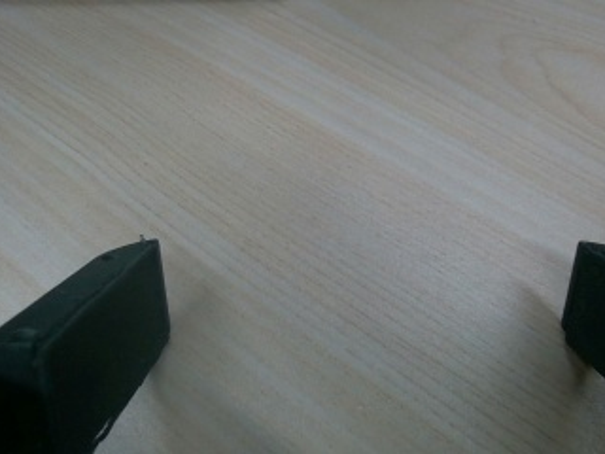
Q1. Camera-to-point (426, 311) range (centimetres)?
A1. 9.8 cm

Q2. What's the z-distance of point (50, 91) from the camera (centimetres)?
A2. 13.7 cm

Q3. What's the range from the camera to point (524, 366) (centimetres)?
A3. 9.1 cm

